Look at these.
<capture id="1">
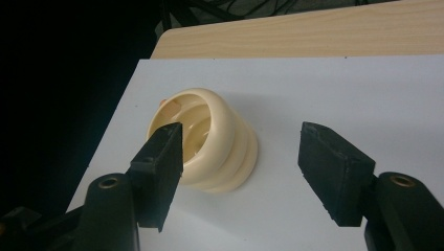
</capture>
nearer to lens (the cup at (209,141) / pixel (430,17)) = The cup at (209,141)
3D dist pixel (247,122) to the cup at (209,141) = 111 millimeters
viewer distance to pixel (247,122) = 300 millimeters
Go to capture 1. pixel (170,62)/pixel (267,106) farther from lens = Pixel (170,62)
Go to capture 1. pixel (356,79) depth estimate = 255 millimeters
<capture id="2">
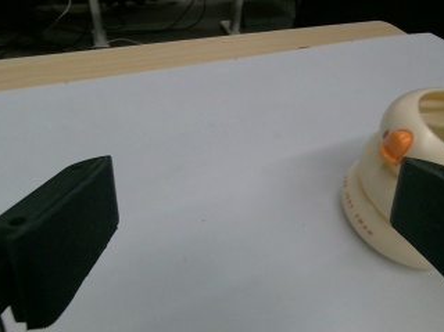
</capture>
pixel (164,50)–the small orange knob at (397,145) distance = 340 millimeters
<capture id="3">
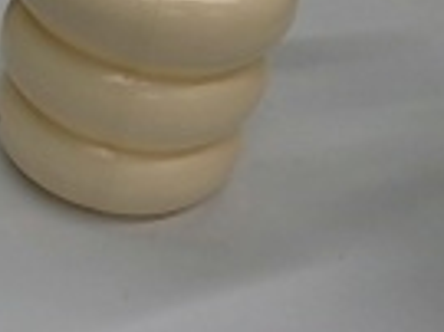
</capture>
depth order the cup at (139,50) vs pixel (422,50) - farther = Pixel (422,50)
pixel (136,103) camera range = 240 millimeters
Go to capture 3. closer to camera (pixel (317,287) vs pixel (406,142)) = Pixel (317,287)
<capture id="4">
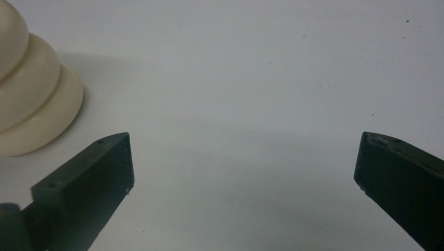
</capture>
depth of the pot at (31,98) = 172 millimeters
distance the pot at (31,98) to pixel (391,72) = 293 millimeters
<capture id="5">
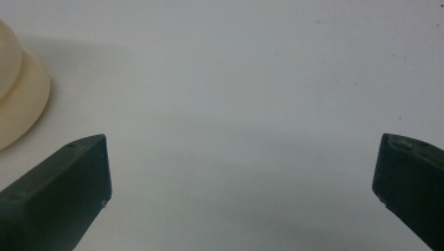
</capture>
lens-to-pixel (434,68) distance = 195 millimeters
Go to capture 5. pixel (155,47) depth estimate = 236 millimeters
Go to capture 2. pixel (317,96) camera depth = 349 millimeters
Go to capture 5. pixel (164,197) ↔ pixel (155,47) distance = 136 millimeters
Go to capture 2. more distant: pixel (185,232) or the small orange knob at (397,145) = Pixel (185,232)
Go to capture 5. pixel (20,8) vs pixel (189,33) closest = Pixel (189,33)
